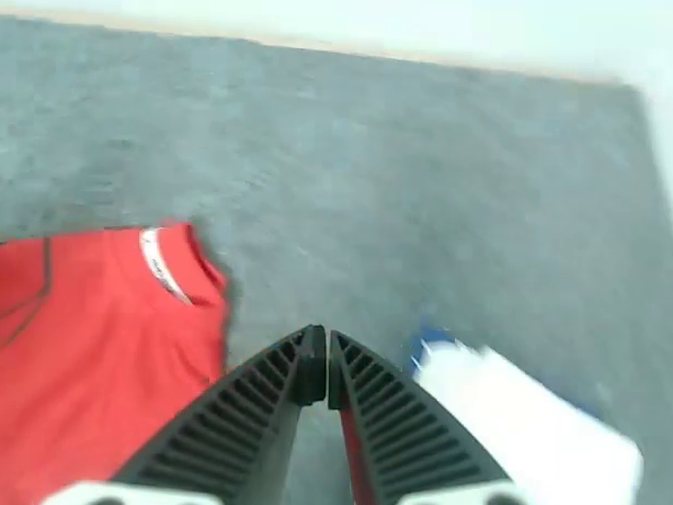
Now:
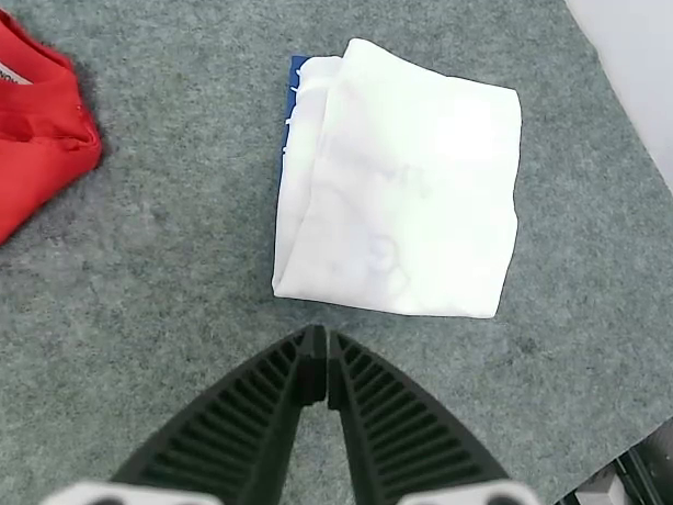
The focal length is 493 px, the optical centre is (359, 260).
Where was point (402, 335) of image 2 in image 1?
out of view
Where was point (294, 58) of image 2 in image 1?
[422, 326]
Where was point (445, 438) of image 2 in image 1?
on the gripper
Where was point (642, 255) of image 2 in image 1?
out of view
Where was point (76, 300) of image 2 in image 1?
out of view
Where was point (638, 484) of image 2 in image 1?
out of view
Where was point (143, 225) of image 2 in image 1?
hidden
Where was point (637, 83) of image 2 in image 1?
out of view
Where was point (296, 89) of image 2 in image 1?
[417, 363]
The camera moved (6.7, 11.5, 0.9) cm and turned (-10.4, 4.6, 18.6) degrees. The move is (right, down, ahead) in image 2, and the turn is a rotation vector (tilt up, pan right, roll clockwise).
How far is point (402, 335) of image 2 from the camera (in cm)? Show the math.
Same point in image 1: out of view, so can't triangulate
Depth by eye ≈ 33.8 cm
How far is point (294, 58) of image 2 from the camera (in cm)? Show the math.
Same point in image 1: (422, 326)
Lens distortion: small
Corrected for the turn = (422, 326) rotated by (10.4, -4.6, -18.6) degrees = (386, 221)
Disparity in y = 221 - 58 = 163 px
Pixels from centre = 221 - 260 = -39 px
Depth = (focal length · move down - pixels from centre · move ahead) / disparity = (493 · 11.5 - (-39) · 0.9) / 163 = (5669.5 - (-35.1)) / 163 = 5704.6 / 163 = 35.0 cm
